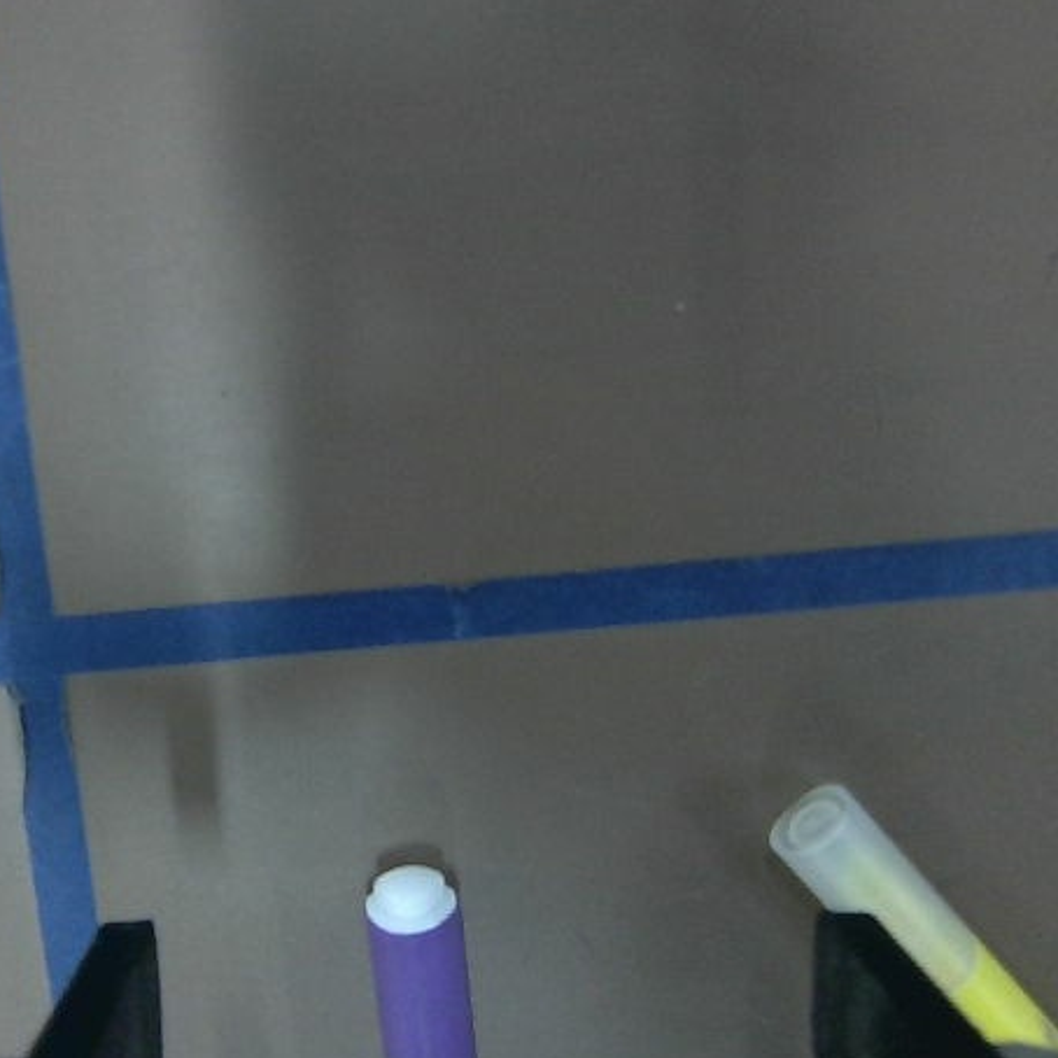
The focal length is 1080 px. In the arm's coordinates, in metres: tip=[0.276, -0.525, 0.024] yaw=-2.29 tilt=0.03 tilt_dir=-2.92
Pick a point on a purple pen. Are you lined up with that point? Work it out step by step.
Purple pen: pixel (425, 996)
Going straight down, the gripper lands at: (465, 865)
Error right in the image: about -0.008 m
Error up in the image: about -0.021 m
Image right, in the arm's axes = (cos(yaw), sin(yaw)) = (cos(-2.29), sin(-2.29)) = (-0.659, -0.752)
Image up, in the arm's axes = (-sin(yaw), cos(yaw)) = (0.752, -0.659)
Move = error right * image right + error up * image up = -0.008 * (-0.659, -0.752) + (-0.021) * (0.752, -0.659) = (-0.011, 0.020) m
Target = tip + move = (0.276, -0.525) + (-0.011, 0.020) = (0.265, -0.505) m
Distance to move = sqrt((-0.011)^2 + 0.020^2) = 0.023 m
Lined up (within 0.02 m)? 0.023 >= 0.02, so no
